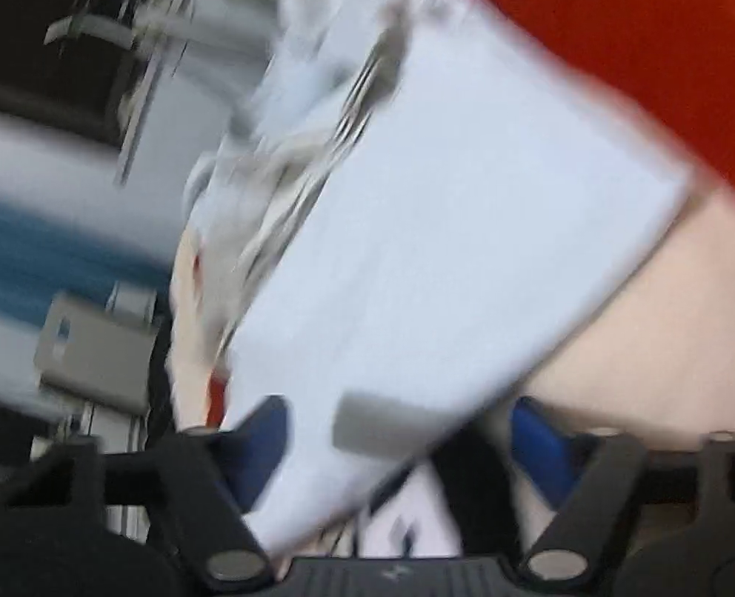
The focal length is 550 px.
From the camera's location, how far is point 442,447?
0.559 feet

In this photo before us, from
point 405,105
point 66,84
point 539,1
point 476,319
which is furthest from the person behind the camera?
point 66,84

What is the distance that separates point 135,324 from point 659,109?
1.608 m

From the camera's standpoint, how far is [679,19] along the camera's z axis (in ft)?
0.459

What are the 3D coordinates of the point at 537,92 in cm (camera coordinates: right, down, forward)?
(6.1, -7.4, 18.1)

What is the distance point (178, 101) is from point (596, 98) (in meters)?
1.725

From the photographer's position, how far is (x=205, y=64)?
1383 mm

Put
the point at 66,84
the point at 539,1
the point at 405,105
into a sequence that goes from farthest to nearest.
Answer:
the point at 66,84 → the point at 405,105 → the point at 539,1

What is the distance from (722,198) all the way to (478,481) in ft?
0.350

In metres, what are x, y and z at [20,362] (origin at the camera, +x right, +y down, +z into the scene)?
(-1.338, 0.258, 1.801)

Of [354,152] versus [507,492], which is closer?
[507,492]

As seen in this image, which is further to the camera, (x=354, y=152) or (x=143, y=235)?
(x=143, y=235)

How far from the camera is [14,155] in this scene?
1.628 meters

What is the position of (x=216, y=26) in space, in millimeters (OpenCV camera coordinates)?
(-440, -770, 1391)

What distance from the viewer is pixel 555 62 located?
0.600 feet

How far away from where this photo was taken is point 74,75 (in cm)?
160.5

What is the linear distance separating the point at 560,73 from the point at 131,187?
189.2cm

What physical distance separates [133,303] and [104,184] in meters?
0.437

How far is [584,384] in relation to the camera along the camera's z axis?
0.454 feet

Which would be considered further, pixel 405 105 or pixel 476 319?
pixel 405 105

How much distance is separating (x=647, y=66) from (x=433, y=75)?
10.8 centimetres

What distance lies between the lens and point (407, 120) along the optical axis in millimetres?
240

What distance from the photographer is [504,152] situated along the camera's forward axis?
0.185m
